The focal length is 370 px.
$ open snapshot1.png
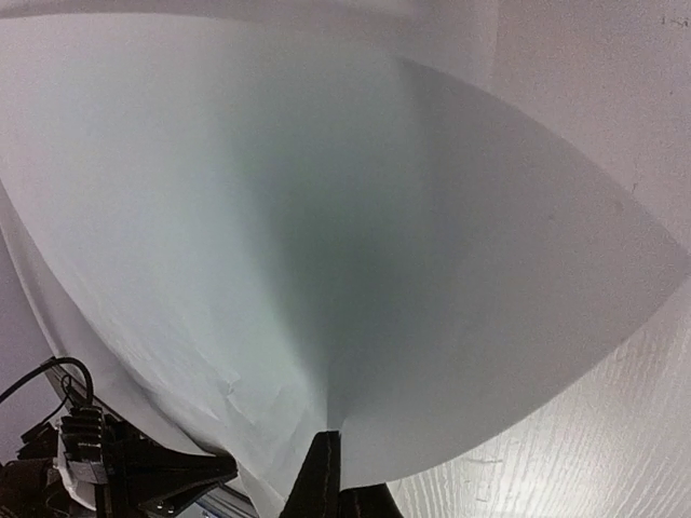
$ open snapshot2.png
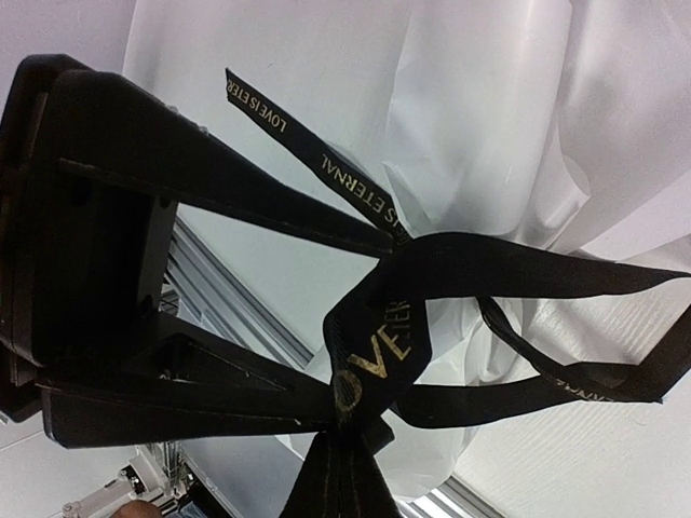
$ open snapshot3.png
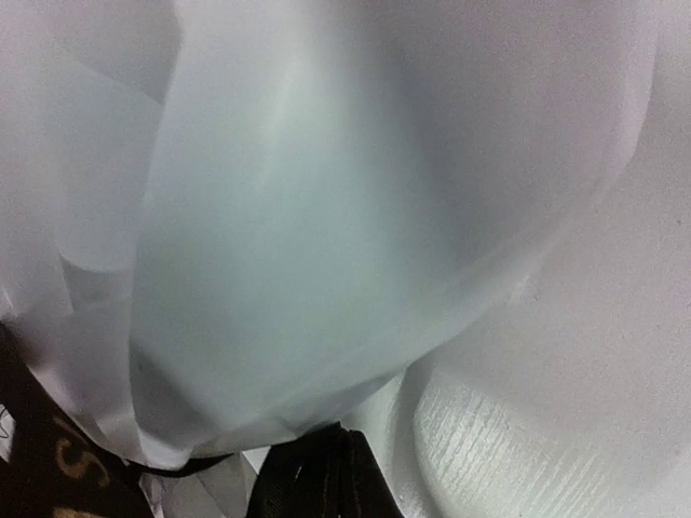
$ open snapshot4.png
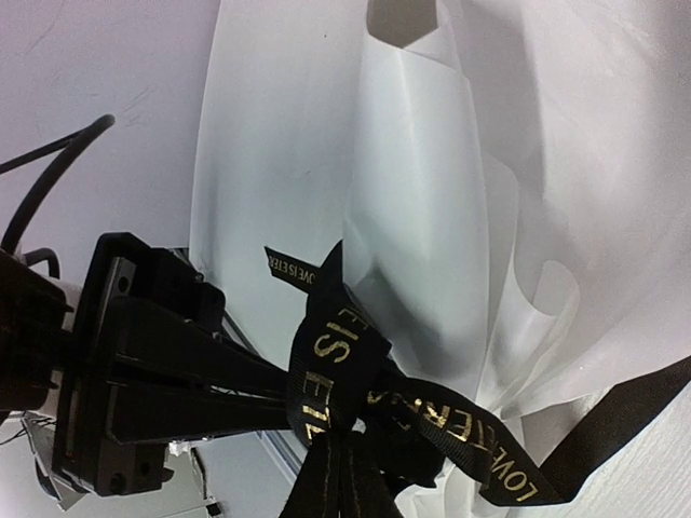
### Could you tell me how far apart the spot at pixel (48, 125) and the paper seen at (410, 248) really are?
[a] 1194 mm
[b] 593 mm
b

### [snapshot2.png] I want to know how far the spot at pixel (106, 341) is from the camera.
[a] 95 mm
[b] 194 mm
a

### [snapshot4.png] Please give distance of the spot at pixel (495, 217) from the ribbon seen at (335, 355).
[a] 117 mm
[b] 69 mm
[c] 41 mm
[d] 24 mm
a

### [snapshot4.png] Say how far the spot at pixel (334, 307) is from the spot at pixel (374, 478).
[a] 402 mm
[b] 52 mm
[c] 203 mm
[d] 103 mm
b

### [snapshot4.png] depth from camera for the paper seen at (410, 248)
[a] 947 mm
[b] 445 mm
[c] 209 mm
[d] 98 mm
d

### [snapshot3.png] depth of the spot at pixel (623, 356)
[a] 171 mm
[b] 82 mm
b

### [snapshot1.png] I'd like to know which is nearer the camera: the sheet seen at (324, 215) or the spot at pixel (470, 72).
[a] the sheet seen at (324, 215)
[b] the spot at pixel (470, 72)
b

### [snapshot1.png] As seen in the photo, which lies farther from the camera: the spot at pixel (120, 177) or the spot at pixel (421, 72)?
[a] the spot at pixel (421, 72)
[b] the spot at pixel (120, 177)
b

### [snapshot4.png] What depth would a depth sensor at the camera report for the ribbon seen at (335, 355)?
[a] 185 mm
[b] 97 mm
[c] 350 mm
b

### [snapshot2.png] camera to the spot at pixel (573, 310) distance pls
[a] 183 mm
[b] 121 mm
a

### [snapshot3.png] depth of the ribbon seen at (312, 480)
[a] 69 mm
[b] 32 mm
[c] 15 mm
a

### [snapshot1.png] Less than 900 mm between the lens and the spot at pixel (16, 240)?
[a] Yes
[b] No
a

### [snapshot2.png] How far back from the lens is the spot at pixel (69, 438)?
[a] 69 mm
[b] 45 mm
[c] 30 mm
a

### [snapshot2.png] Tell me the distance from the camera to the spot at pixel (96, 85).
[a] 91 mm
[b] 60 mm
b

